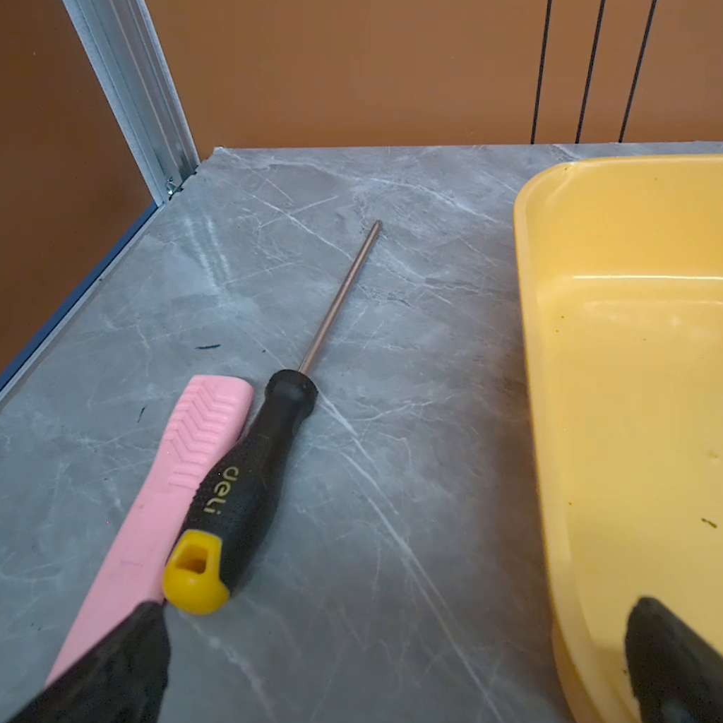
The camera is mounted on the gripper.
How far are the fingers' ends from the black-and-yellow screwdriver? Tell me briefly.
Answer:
Distance is 3.8 inches.
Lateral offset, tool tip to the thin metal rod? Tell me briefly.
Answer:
Probably 1.1 inches left.
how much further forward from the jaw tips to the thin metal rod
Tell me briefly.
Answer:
8.3 inches in the pointing direction.
